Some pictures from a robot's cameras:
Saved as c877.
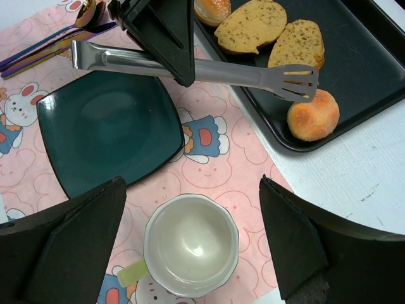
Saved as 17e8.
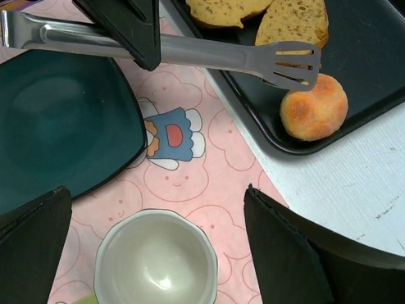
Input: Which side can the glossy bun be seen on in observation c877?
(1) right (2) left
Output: (1)
